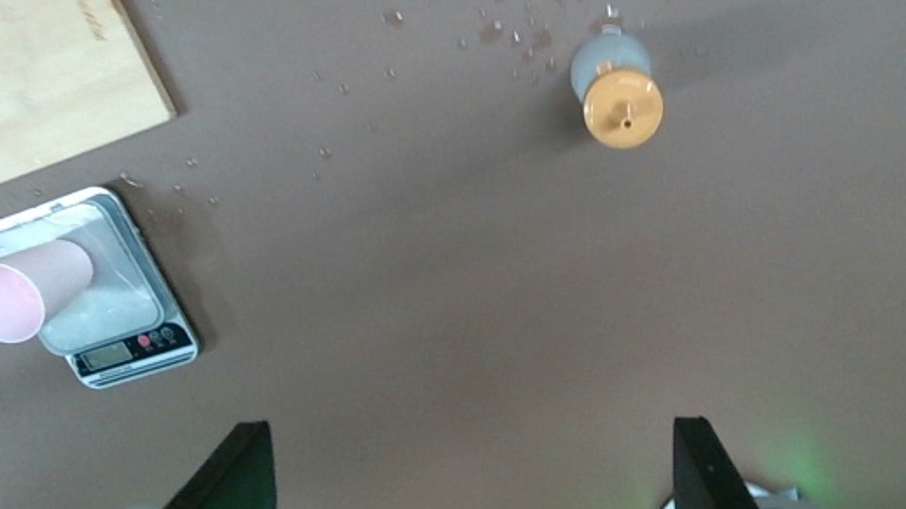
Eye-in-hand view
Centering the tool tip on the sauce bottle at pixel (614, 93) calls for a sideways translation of 76 mm to the right.
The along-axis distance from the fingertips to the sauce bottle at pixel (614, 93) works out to 292 mm.
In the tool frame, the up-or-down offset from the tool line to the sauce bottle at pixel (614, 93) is 84 mm up.
